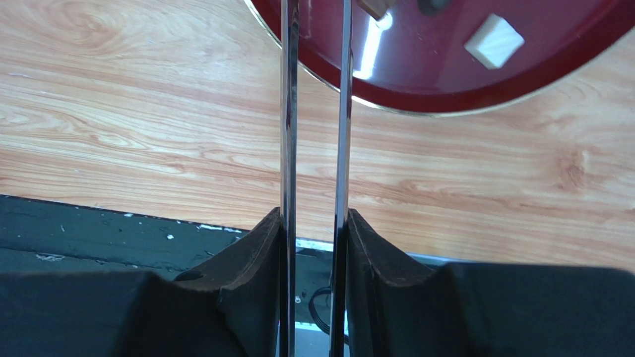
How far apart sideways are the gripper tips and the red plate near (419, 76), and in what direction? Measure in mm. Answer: 81 mm right
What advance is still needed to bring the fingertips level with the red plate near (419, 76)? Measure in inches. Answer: 5.2 in
